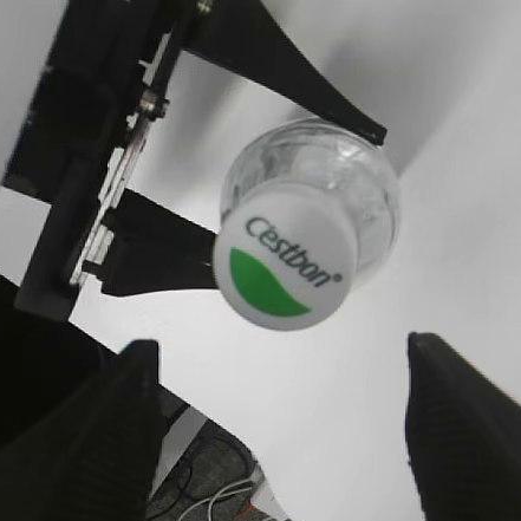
Measured along the approach axis, the fingertips are short of the white cap by 0.7 inches.
Seen from the camera, the bottle lies at a depth of 5.0 inches.
The horizontal offset in the image from the tool tip to the bottle is 0.3 inches right.
For a straight-on approach to the white cap, shift the end effector 0.0 inches right and 0.9 inches up.
